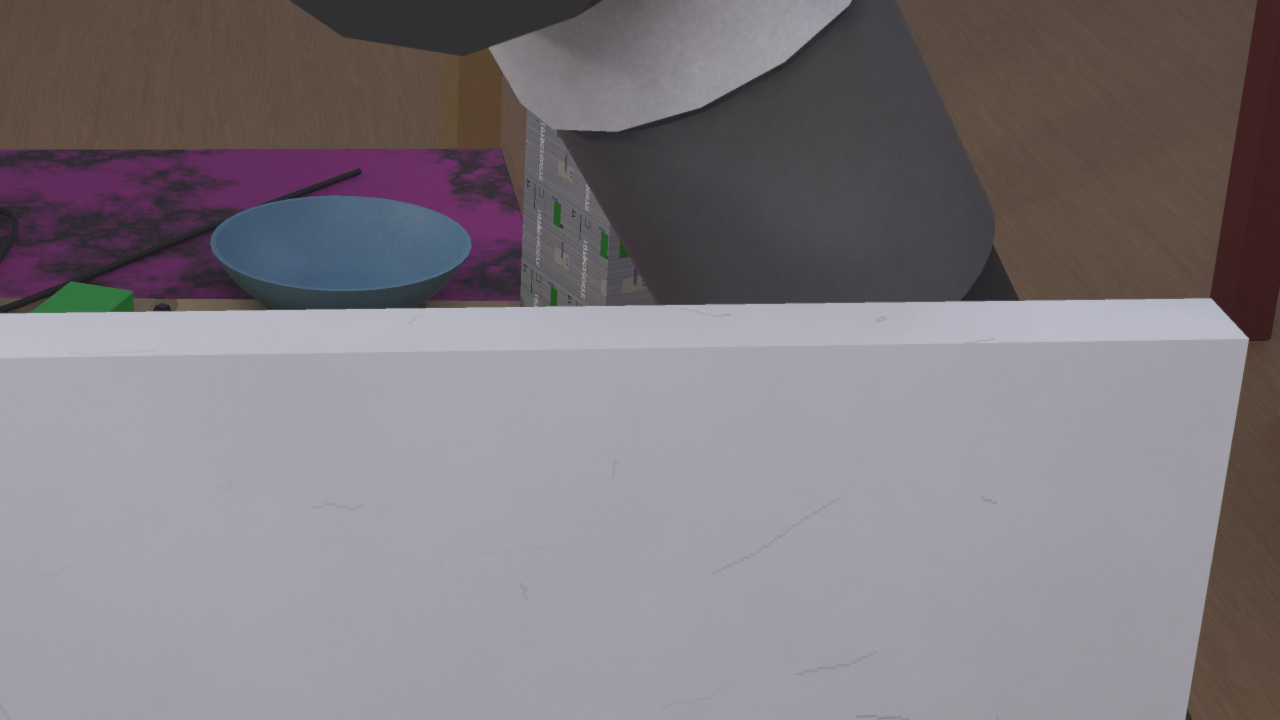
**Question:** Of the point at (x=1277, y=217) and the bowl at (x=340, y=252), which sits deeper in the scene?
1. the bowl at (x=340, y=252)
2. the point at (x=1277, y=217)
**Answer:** 2.

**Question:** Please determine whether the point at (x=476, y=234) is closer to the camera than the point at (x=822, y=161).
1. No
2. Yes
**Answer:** 1.

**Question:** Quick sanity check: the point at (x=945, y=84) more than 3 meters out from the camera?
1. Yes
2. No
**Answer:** 1.

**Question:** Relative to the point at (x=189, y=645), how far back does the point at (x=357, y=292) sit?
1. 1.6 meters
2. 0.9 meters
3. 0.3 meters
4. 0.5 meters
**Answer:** 2.

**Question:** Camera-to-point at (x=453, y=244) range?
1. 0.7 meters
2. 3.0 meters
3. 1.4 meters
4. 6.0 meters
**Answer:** 3.

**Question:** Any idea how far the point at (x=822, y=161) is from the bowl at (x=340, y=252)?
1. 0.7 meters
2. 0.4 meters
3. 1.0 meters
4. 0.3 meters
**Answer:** 3.

